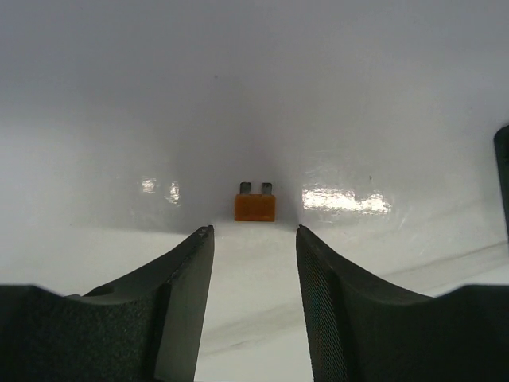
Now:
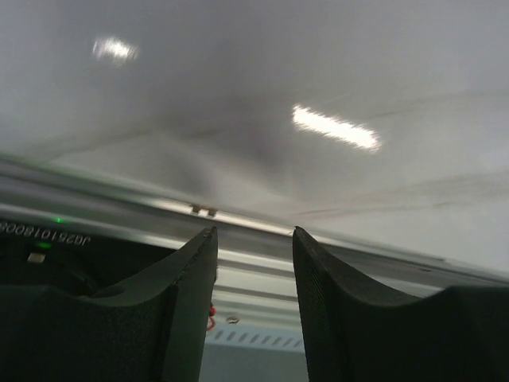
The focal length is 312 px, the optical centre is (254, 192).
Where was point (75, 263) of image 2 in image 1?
moved
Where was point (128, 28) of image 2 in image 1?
out of view
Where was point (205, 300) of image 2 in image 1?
on the gripper
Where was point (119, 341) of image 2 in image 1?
on the gripper
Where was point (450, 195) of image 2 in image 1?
[244, 335]
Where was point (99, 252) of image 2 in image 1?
out of view
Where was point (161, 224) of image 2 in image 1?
out of view
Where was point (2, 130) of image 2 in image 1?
out of view
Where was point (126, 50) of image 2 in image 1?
out of view
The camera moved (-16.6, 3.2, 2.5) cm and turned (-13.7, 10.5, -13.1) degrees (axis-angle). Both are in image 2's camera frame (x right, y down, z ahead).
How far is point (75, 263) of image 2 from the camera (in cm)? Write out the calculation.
Same point in image 1: it moved, so can't triangulate
Depth by eye ≈ 18.1 cm
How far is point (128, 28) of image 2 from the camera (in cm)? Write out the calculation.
Same point in image 1: out of view, so can't triangulate
Depth by eye ≈ 10.8 cm
